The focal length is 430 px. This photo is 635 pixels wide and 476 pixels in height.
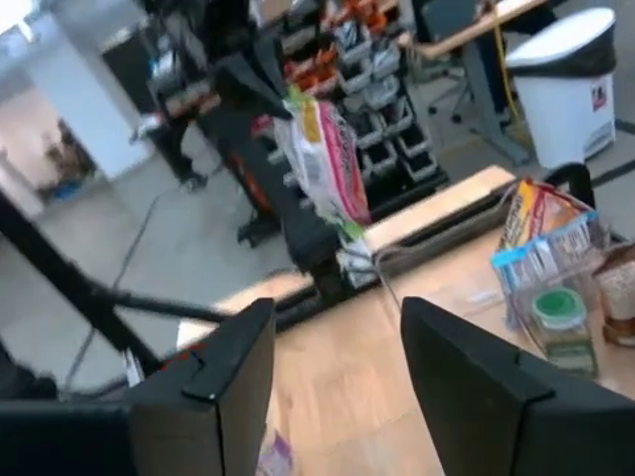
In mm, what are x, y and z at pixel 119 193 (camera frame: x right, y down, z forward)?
(-2409, -540, 5070)

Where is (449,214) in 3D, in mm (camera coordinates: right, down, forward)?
(237, -42, 787)

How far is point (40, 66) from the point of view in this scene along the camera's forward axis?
429.4 cm

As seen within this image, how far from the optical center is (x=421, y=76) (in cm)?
376.5

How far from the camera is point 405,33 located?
2.335 m

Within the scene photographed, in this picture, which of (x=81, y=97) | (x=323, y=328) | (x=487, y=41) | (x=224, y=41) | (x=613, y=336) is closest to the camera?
(x=224, y=41)

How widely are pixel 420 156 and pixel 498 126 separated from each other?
577mm

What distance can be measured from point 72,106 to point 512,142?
438.0cm

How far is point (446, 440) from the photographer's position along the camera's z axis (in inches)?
3.27

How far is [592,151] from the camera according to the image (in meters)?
2.166

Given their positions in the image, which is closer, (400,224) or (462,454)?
(462,454)

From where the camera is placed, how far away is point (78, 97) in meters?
4.497

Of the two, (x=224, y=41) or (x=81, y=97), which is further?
(x=81, y=97)

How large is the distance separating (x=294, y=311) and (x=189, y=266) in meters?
2.473

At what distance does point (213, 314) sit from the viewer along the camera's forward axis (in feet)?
2.389

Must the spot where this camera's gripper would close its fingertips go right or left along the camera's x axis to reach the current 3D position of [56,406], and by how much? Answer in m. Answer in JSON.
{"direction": "left", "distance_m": 0.026}

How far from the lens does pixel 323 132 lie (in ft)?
1.176

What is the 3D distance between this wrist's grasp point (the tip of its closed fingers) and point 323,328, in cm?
62.7

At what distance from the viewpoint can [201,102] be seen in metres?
0.407

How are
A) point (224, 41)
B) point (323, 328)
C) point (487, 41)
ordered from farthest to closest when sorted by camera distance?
1. point (487, 41)
2. point (323, 328)
3. point (224, 41)

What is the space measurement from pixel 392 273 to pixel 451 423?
67.5 cm

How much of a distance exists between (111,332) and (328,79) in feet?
5.952

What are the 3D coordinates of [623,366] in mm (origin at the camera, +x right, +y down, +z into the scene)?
(322, 136, 462)

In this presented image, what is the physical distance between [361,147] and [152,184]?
339.3 centimetres

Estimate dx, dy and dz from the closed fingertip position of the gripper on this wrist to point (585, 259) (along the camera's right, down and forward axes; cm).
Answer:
(27.8, 0.4, 35.4)

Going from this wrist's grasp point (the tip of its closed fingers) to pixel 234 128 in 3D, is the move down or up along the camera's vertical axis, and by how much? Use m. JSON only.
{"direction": "up", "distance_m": 0.197}

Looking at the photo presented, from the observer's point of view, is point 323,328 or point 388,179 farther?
point 388,179
